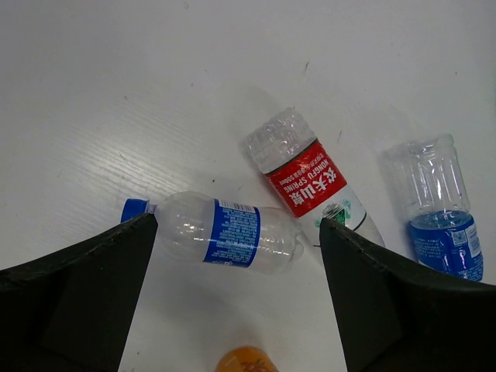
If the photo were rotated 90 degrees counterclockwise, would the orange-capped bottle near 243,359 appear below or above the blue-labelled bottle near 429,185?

Below

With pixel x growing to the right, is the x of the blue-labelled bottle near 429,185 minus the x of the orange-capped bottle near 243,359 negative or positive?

Positive

